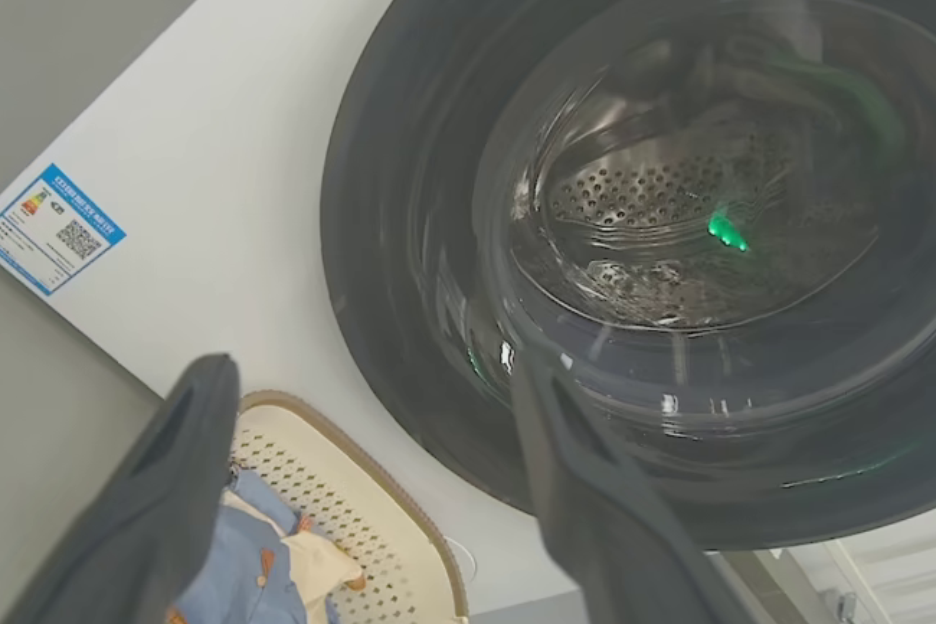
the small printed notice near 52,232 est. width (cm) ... 7
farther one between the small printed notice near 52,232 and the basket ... basket
